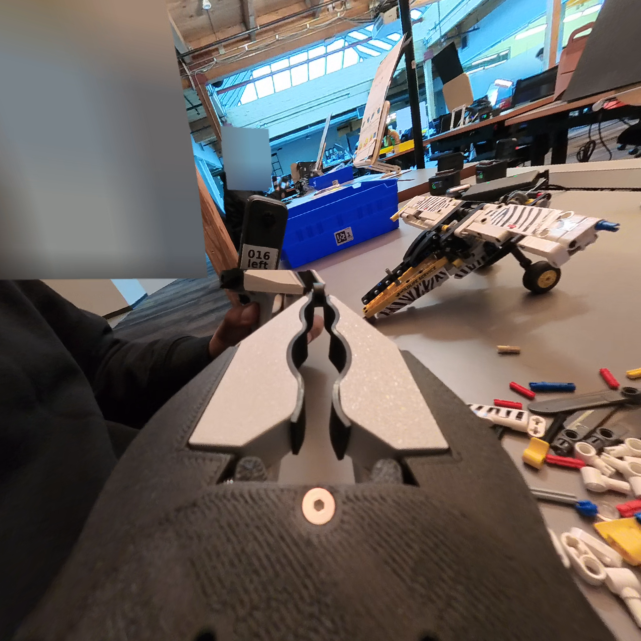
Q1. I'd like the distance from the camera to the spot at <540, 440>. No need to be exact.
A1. 15cm.

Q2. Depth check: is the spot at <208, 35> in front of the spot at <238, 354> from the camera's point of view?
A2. No.

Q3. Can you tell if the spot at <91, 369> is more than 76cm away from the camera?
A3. No.

